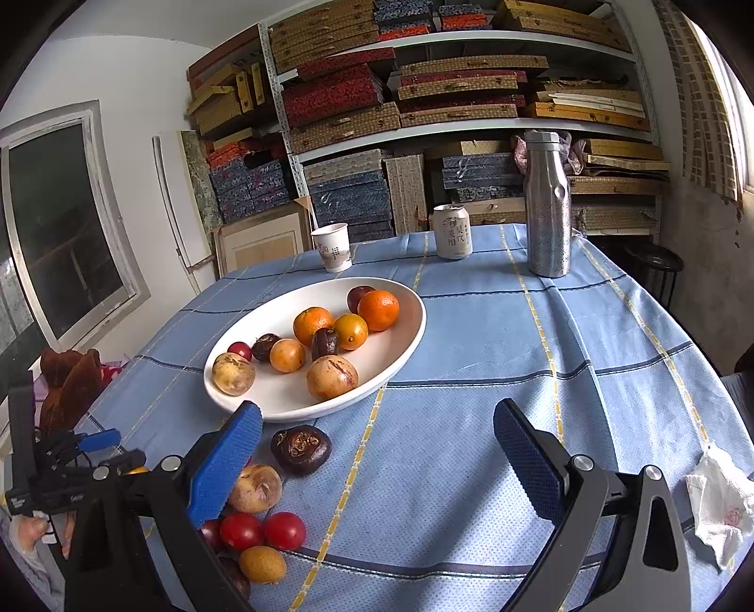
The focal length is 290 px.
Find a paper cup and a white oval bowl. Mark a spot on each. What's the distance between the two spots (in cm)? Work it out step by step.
Paper cup: at (332, 246), depth: about 52.7 cm
White oval bowl: at (301, 414), depth: about 20.2 cm
Difference in the image plane: about 20.9 cm
Depth difference = 52.7 - 20.2 = 32.5 cm
Straight-line distance = sqrt(difference in the image plane^2 + depth difference^2) = sqrt(20.9^2 + 32.5^2) = 38.6 cm
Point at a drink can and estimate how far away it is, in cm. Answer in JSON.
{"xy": [452, 231], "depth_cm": 45.7}
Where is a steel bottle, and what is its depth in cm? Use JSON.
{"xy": [546, 202], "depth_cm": 32.4}
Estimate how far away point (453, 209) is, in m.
0.447
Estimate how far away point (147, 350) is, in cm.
42.7
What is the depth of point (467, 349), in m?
0.283
